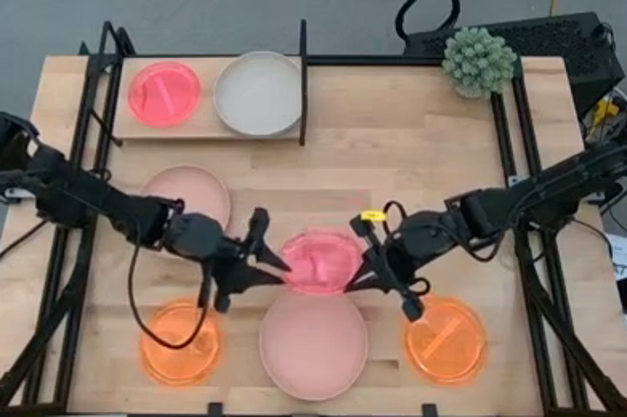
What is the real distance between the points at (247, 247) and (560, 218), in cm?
54.9
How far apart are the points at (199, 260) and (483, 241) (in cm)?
43.3
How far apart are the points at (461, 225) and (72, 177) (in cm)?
55.3
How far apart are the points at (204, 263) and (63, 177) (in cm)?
25.5
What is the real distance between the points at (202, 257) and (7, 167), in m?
0.312
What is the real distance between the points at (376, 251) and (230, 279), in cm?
23.0
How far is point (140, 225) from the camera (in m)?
0.776
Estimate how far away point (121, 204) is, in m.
0.760
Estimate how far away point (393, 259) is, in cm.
74.3
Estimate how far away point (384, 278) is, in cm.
73.8
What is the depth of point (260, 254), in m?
0.820
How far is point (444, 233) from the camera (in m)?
0.691
